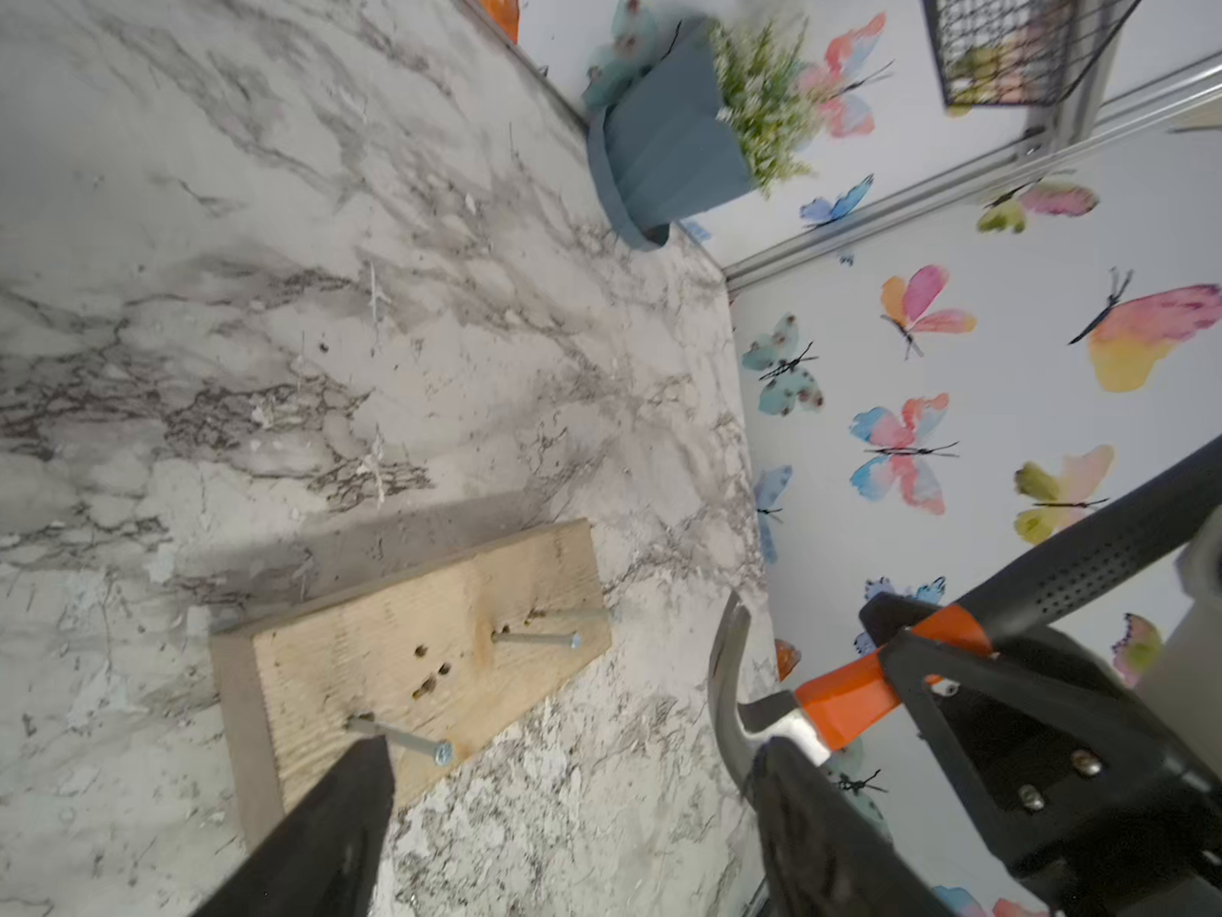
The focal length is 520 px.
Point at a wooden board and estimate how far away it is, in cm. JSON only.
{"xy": [340, 660], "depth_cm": 19.2}
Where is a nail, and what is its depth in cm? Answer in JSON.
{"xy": [528, 638], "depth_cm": 24.7}
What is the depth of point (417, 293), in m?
0.30
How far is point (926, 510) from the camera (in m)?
0.65
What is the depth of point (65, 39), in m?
0.19
